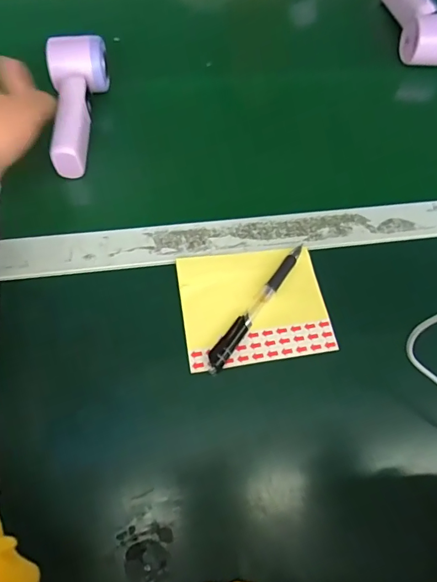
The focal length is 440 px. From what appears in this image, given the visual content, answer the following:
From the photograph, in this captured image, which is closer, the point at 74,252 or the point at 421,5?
the point at 74,252

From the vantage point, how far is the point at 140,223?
879 mm

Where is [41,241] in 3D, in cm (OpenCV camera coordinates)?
(-16.0, -4.5, 39.7)

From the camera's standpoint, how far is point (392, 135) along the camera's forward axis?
61.0 centimetres

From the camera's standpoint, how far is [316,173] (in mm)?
733

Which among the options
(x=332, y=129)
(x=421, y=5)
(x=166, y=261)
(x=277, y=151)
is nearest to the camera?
(x=166, y=261)

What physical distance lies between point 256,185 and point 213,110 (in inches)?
6.50

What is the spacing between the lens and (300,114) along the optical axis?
2.378 ft

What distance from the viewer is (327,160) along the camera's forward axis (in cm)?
71.0

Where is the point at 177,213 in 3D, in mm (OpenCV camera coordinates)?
(-80, -155, 865)

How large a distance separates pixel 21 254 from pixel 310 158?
1.687ft

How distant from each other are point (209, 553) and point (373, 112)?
0.642 m

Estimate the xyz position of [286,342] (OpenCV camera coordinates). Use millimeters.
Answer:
(56, 41, 364)

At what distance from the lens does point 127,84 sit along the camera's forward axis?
83.8 centimetres

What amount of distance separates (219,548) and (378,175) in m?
0.563

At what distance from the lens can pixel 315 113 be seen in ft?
2.305

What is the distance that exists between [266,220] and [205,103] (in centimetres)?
50.7

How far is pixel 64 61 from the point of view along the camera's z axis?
0.445 metres

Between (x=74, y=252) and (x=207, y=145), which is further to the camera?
(x=207, y=145)

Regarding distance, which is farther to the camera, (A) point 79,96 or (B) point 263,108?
(B) point 263,108

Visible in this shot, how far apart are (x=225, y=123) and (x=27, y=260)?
544 mm

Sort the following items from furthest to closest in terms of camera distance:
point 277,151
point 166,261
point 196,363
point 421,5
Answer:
point 277,151, point 421,5, point 166,261, point 196,363

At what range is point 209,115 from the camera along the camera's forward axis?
2.696ft
